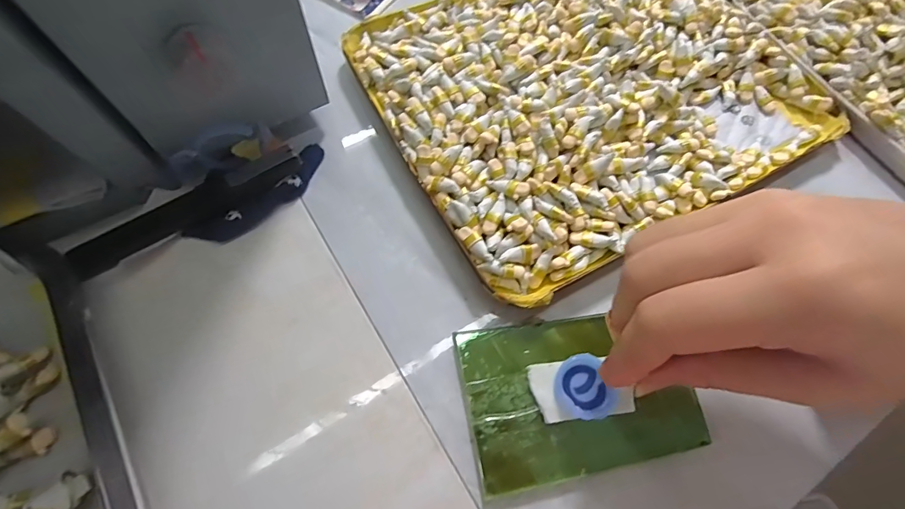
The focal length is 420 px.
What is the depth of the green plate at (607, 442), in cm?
18.6
